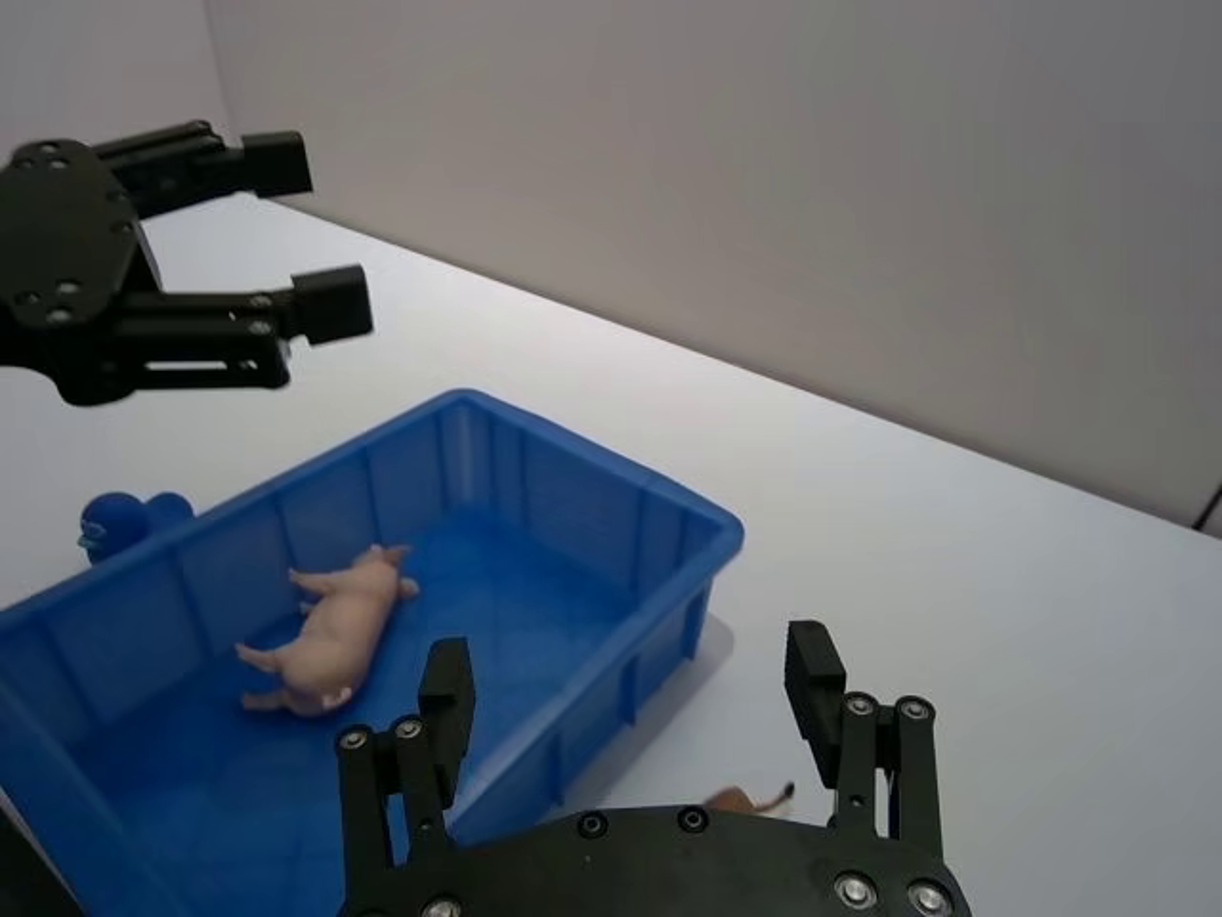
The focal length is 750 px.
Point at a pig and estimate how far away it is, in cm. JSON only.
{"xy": [319, 667], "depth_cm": 29.9}
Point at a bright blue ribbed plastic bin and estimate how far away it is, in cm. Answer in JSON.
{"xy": [172, 801], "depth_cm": 27.9}
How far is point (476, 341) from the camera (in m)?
0.59
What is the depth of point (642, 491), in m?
0.34
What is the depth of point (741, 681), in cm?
34.3
